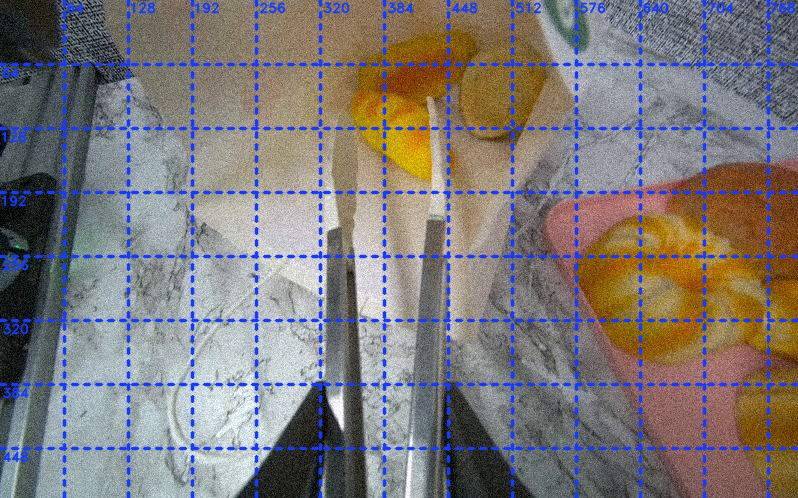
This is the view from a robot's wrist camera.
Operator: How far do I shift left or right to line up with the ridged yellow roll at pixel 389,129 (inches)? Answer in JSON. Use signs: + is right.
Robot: {"right_in": 0.2}
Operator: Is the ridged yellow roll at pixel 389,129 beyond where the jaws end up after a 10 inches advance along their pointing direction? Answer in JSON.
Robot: {"value": false}
